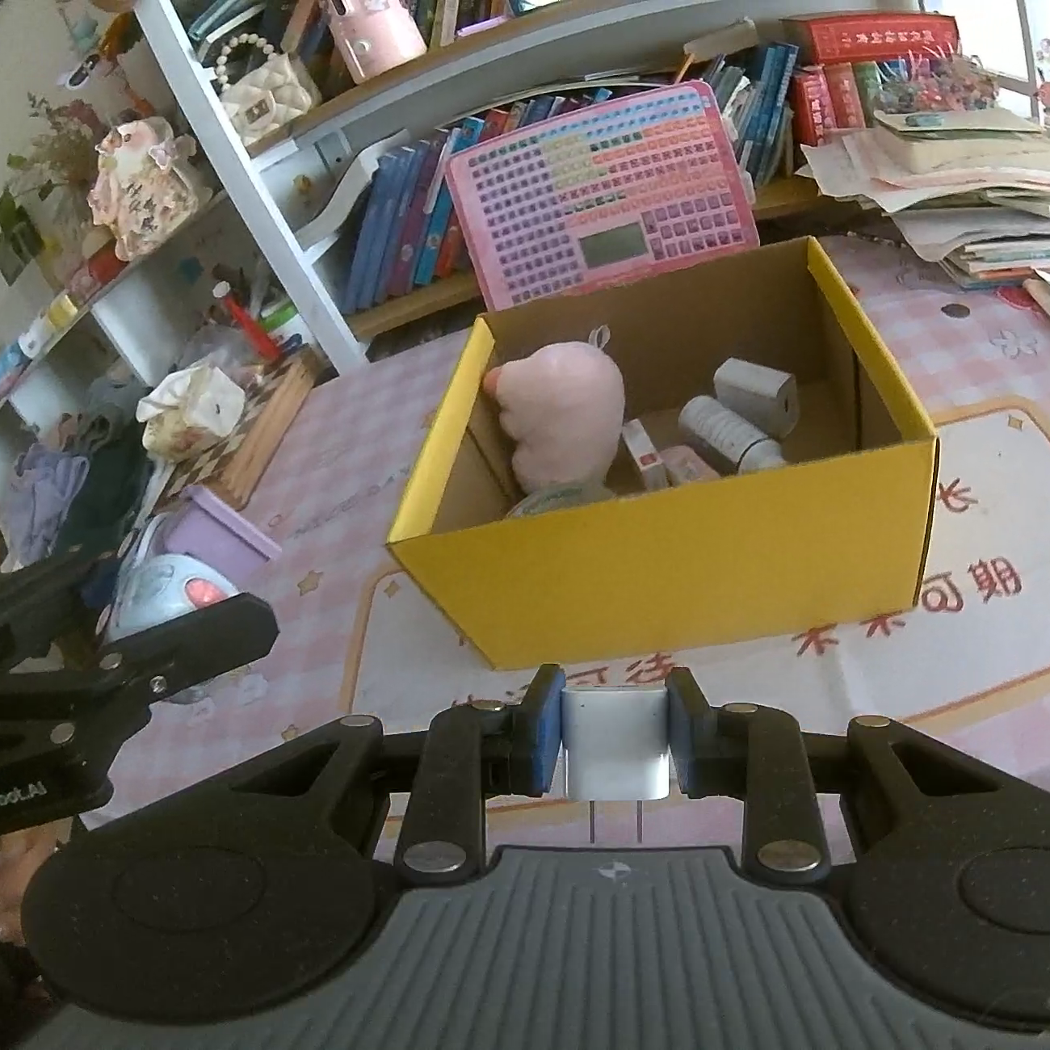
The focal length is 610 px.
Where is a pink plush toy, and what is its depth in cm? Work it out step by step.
Position in the image: (560, 399)
Opposite edges: (508, 434), (623, 398)
Size in pixels = sqrt((623 - 508)**2 + (434 - 398)**2) = 121 px
Actual size ~ 7.7 cm
Distance from the camera = focal length * actual size / size in pixels = 610 * 7.7 / 121 = 38.8 cm
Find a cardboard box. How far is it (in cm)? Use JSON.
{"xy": [816, 541], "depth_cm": 25.2}
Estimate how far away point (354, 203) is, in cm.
62.0
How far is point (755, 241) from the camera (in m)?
0.603
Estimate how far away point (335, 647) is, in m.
0.406
